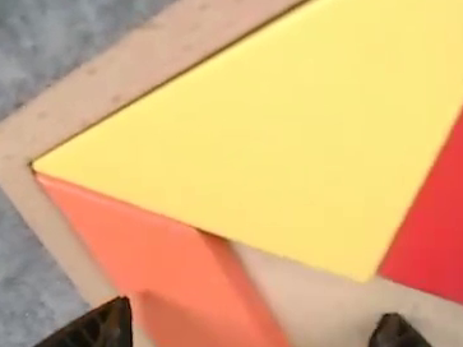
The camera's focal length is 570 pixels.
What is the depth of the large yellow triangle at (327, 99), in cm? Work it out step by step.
Real size ~ 3.9 cm
Edge pixels: (280, 18), (399, 222)
Size in pixels = sqrt((399 - 280)**2 + (222 - 18)**2) = 236 px
Distance from the camera = focal length * real size / size in pixels = 570 * 3.9 / 236 = 9.4 cm
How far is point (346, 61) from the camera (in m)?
0.085
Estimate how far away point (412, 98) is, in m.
0.085
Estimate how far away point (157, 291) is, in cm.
12.7
